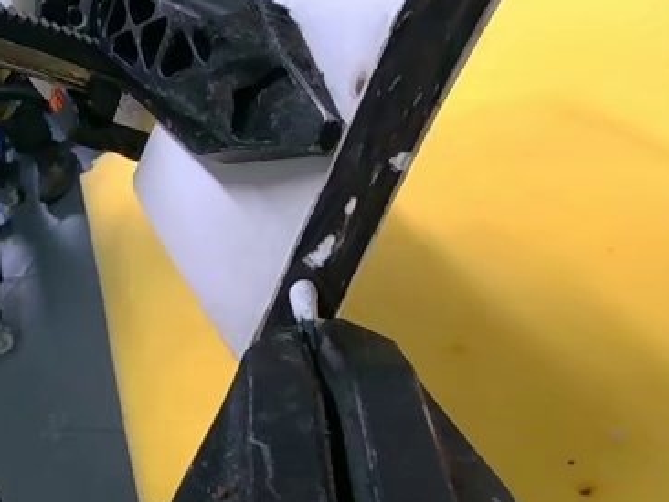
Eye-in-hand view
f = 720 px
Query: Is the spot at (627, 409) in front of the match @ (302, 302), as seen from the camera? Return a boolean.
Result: False
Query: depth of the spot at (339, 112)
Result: ~10.0cm
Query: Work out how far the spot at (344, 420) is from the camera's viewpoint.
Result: ~7.1cm
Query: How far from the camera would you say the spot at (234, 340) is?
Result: ~11.5cm
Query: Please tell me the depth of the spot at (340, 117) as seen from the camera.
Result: ~9.9cm
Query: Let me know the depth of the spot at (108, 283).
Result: ~30.9cm
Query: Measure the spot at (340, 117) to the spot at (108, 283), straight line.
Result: ~23.5cm
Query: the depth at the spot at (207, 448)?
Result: ~6.9cm
